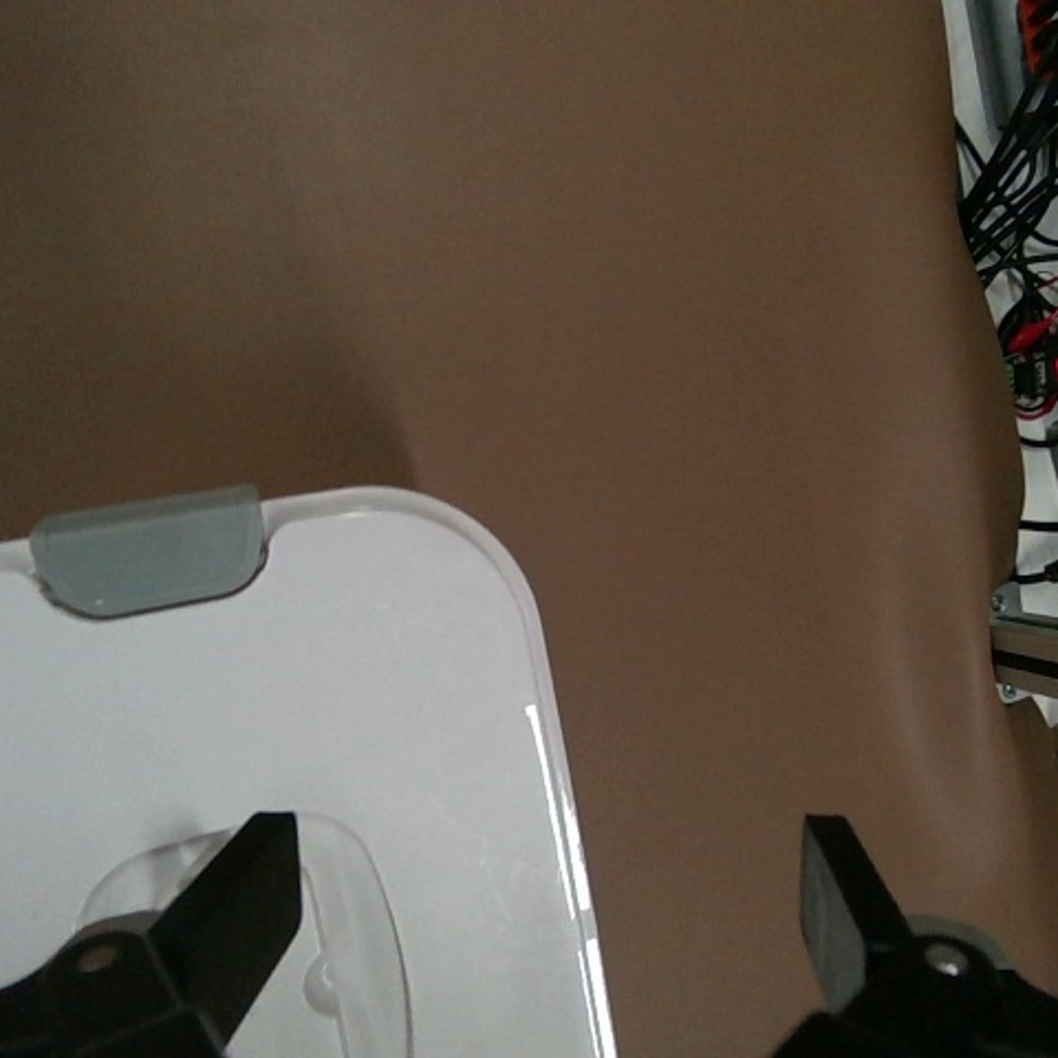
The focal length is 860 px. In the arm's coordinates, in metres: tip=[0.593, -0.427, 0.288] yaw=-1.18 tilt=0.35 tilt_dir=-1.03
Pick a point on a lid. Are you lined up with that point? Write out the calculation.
Lid: pixel (364, 693)
Where the gripper would land: (439, 707)
Offset right in the picture: about -0.025 m
Offset up in the picture: about 0.007 m
Picture right, in the arm's axes = (cos(yaw), sin(yaw)) = (cos(-1.18), sin(-1.18)) = (0.381, -0.925)
Picture up, in the arm's axes = (-sin(yaw), cos(yaw)) = (0.925, 0.381)
Move = offset right * picture right + offset up * picture up = -0.025 * (0.381, -0.925) + 0.007 * (0.925, 0.381) = (-0.003, 0.026) m
Goal = tip + move = (0.593, -0.427) + (-0.003, 0.026) = (0.590, -0.401) m
Distance to move = sqrt((-0.003)^2 + 0.026^2) = 0.026 m
Lined up (within 0.02 m)? 0.026 >= 0.02, so no
